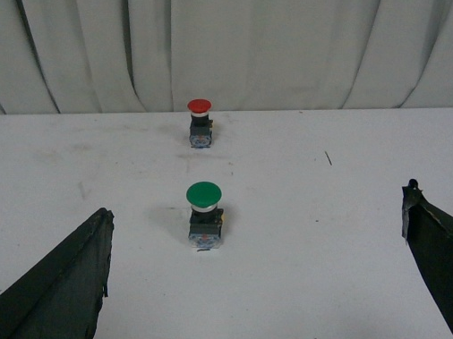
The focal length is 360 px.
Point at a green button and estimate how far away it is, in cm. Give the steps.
Pixel: (202, 194)
Edges: (186, 194), (220, 194)
Span in the image = 220 − 186 = 34 px
Real span ≈ 3.7 cm
Distance from the camera = focal length × real span ÷ span in the image = 360 × 3.7 ÷ 34 = 39.2 cm
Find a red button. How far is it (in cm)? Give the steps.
Pixel: (199, 106)
Edges: (187, 106), (210, 106)
Span in the image = 210 − 187 = 23 px
Real span ≈ 3.7 cm
Distance from the camera = focal length × real span ÷ span in the image = 360 × 3.7 ÷ 23 = 57.9 cm
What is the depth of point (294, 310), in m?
0.351
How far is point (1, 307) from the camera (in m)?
0.064
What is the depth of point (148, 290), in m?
0.373
